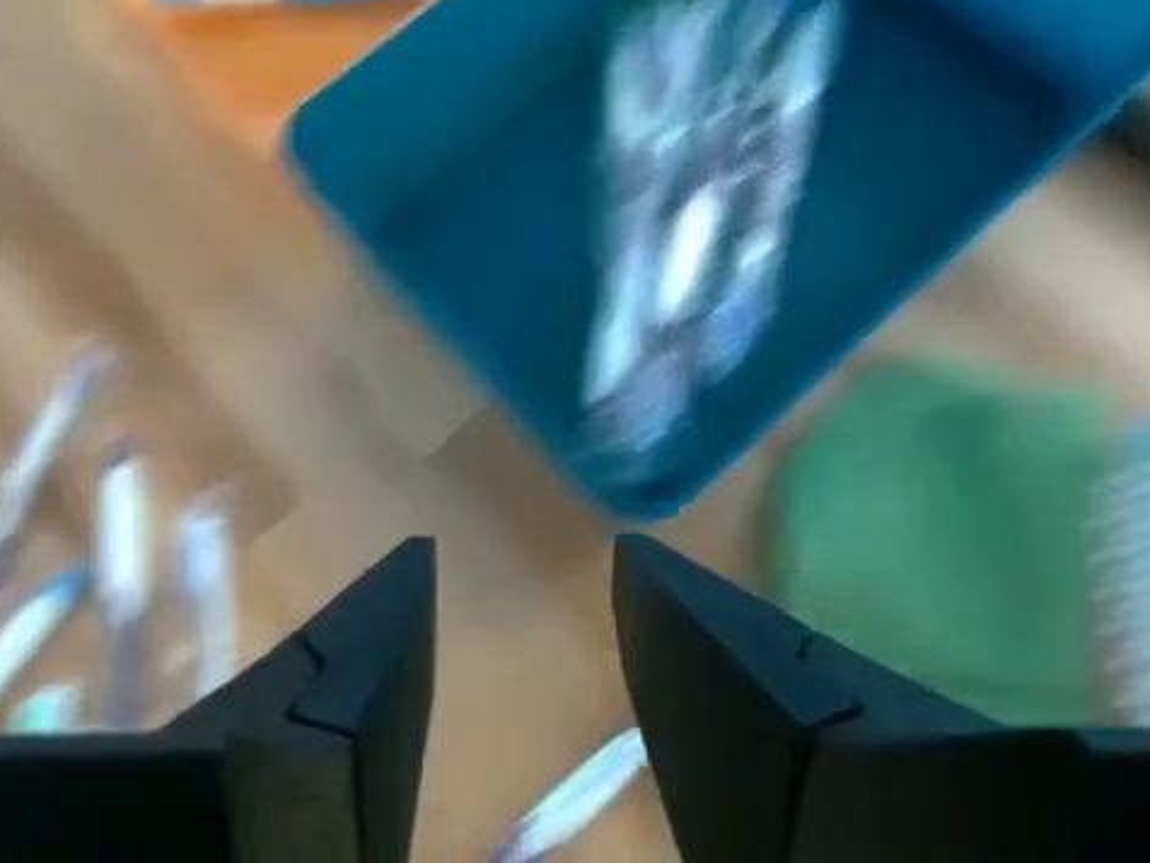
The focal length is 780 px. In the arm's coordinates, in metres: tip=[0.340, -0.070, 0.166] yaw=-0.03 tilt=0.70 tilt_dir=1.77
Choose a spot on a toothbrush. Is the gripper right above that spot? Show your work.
Toothbrush: pixel (8, 653)
Where the gripper would land: (586, 634)
Error right in the image ≈ -0.205 m
Error up in the image ≈ -0.007 m
Image right, in the arm's axes = (cos(yaw), sin(yaw)) = (cos(-0.03), sin(-0.03)) = (1.000, -0.030)
Image up, in the arm's axes = (-sin(yaw), cos(yaw)) = (0.030, 1.000)
Move = error right * image right + error up * image up = -0.205 * (1.000, -0.030) + (-0.007) * (0.030, 1.000) = (-0.205, -0.001) m
New position = tip + move = (0.340, -0.070) + (-0.205, -0.001) = (0.135, -0.071) m
Distance to move = sqrt((-0.205)^2 + (-0.001)^2) = 0.205 m
Lined up (within 0.02 m)? 0.205 >= 0.02, so no
